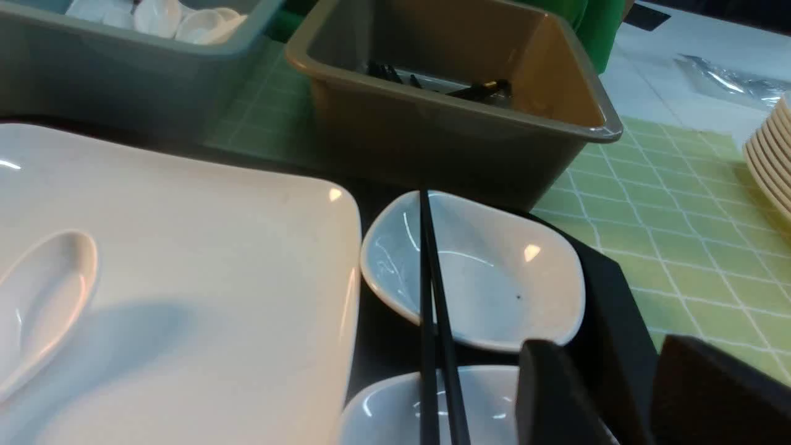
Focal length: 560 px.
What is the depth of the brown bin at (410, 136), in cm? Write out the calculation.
Real size ≈ 22.2 cm
Opposite edges: (289, 60), (621, 127)
Size in pixels = √((621 - 289)² + (127 - 60)²) = 339 px
Depth = focal length × real size / size in pixels = 560 × 22.2 / 339 = 36.7 cm
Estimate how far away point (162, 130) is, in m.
0.39
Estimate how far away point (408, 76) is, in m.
0.60
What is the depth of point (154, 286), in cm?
30.0
